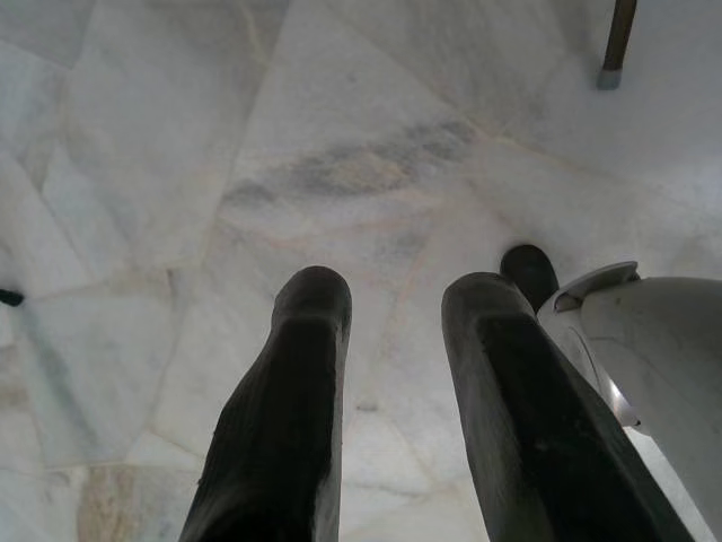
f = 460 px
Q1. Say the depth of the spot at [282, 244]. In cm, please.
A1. 65 centimeters

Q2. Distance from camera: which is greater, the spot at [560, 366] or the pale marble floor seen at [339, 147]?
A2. The pale marble floor seen at [339, 147]

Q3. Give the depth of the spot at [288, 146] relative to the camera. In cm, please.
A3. 64 centimeters

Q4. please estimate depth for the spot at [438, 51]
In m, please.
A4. 0.58 meters

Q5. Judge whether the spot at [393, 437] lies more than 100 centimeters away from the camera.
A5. No

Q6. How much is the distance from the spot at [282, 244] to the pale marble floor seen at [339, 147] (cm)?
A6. 16 centimeters

